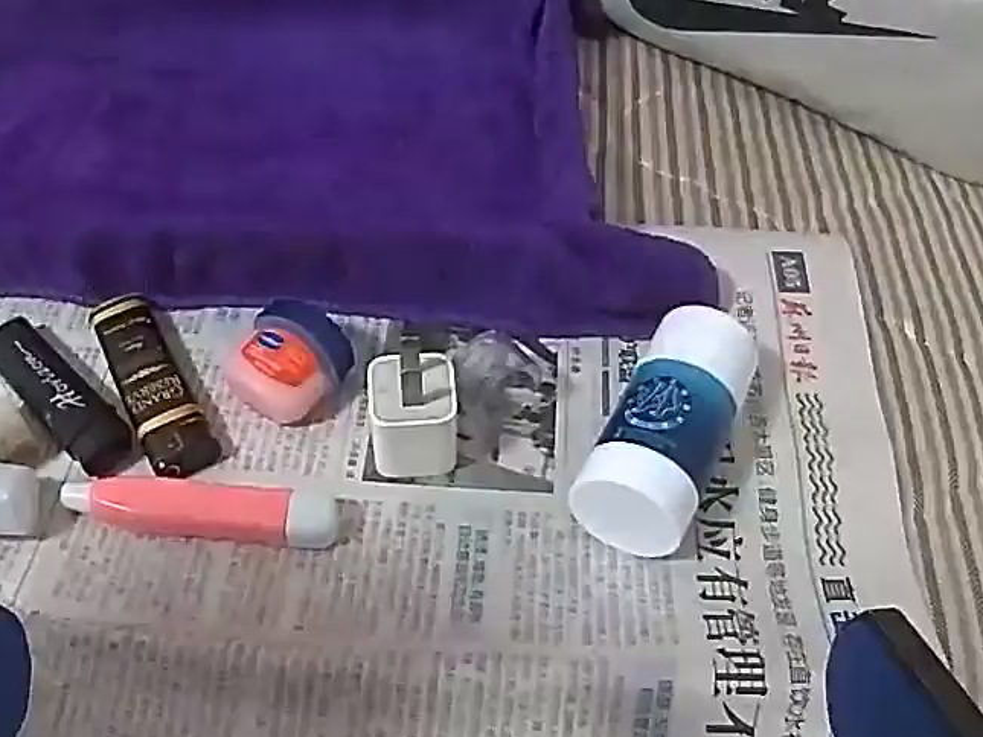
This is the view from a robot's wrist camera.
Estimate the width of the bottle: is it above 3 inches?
No.
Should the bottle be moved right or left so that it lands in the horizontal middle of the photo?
left
